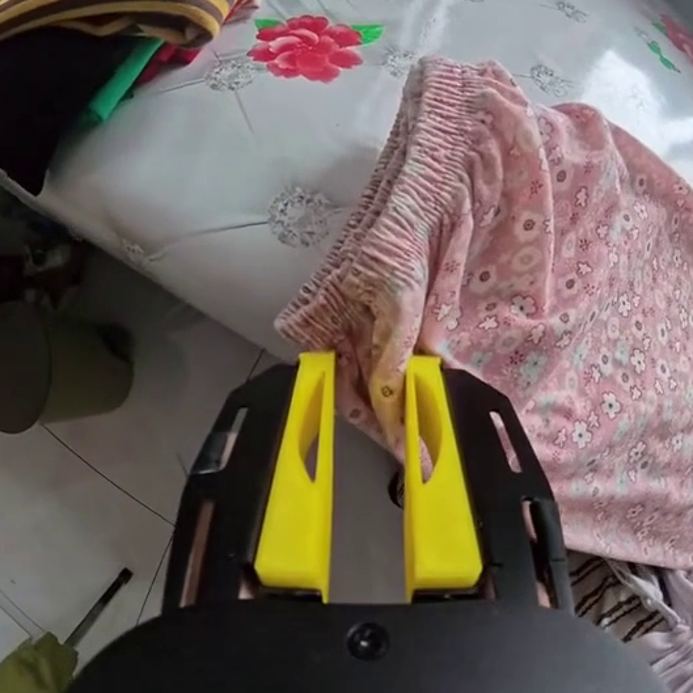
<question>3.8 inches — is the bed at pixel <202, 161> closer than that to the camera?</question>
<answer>No.</answer>
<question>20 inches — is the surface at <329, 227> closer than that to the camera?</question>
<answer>Yes.</answer>
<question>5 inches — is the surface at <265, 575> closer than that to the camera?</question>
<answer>Yes.</answer>
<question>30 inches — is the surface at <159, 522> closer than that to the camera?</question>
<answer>No.</answer>
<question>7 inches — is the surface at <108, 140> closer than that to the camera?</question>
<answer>No.</answer>
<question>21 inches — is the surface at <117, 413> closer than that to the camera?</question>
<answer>No.</answer>
